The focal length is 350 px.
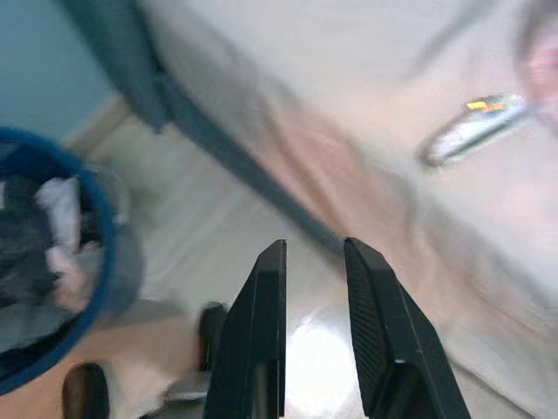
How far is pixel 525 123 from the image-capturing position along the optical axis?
373 mm

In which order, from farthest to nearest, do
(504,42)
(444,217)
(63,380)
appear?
(63,380)
(504,42)
(444,217)

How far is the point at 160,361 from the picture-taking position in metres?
0.62

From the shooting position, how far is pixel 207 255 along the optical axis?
0.68 metres

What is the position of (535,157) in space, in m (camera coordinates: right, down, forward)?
(0.263, -0.051, 0.364)

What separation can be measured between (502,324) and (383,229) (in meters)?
0.15

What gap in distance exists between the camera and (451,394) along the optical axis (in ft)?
0.21

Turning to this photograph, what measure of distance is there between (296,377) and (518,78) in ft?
1.83

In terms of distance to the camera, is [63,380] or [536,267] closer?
[536,267]

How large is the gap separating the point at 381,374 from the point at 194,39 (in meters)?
0.37

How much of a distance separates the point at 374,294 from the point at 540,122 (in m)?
0.41

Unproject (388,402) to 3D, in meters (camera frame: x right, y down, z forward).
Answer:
(0.022, 0.040, 0.072)

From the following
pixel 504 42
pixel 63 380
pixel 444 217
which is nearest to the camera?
pixel 444 217

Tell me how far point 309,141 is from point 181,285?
0.42 m

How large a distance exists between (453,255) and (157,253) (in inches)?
20.34

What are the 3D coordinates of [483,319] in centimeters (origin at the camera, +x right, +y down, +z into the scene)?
(21.6, 11.8, 37.5)

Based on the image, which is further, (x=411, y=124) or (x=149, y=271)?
(x=149, y=271)

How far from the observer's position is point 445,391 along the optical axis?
63mm

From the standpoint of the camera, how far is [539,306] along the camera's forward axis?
0.33 m

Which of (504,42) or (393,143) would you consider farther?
(504,42)

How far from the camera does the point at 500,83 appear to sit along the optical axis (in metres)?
0.38

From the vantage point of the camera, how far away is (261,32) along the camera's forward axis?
1.147 feet

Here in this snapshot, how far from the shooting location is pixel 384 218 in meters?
0.36
